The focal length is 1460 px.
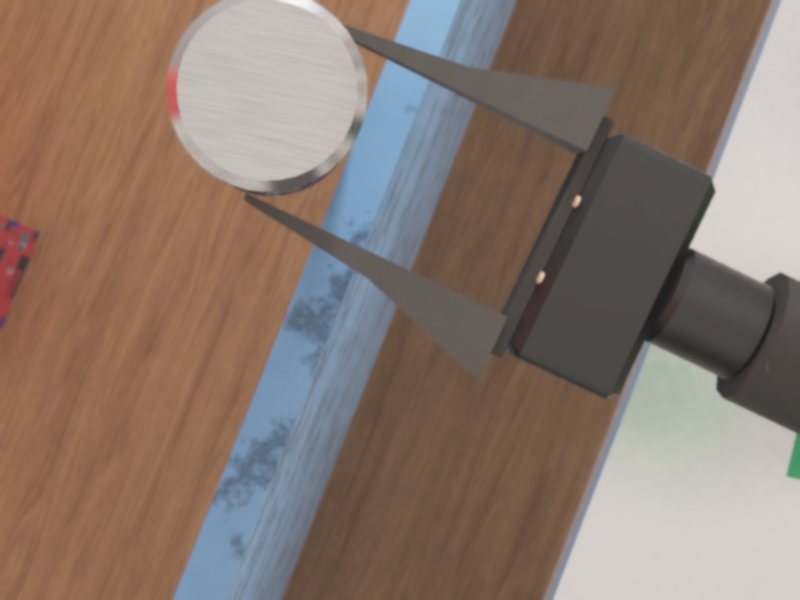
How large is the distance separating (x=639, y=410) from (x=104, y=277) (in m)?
0.840

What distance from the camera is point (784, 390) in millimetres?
589

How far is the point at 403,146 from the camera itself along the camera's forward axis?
2.073ft

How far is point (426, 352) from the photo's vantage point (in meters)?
1.597

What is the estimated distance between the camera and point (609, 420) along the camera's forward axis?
1592 mm

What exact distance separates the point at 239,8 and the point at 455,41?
0.669ft

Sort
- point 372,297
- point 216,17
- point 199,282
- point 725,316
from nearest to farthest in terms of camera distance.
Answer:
point 216,17 → point 725,316 → point 372,297 → point 199,282

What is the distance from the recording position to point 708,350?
1.948 ft

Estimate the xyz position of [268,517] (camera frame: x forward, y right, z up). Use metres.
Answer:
(0.708, -0.064, -0.105)

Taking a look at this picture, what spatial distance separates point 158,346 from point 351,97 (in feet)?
3.589

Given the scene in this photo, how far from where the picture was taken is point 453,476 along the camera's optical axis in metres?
1.589

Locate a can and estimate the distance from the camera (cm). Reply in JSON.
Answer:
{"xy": [267, 94], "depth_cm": 53.7}

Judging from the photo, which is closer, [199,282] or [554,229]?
[554,229]

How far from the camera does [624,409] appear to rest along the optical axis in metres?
0.915

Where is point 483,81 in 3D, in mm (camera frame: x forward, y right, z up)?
(590, 34, 88)

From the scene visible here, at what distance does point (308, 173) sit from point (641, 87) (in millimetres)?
1131

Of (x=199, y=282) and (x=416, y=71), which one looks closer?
(x=416, y=71)

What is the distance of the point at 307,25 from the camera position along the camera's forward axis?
0.536m
